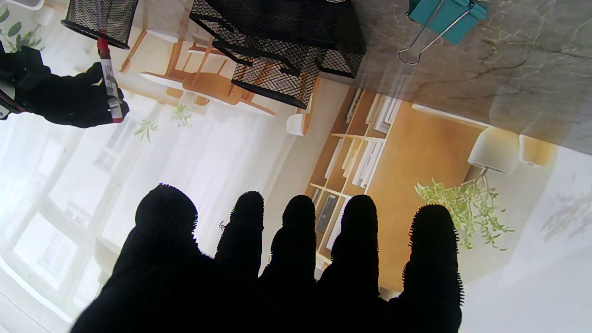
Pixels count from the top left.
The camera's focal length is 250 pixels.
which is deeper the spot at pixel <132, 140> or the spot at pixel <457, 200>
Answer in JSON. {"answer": "spot at pixel <132, 140>"}
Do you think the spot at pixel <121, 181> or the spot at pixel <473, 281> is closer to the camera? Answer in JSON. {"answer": "spot at pixel <473, 281>"}
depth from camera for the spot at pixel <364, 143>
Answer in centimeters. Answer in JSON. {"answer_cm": 50.8}
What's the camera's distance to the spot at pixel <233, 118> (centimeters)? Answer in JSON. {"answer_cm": 57.5}
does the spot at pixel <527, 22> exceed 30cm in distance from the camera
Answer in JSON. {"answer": false}
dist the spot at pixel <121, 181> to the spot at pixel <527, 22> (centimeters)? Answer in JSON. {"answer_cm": 74.4}
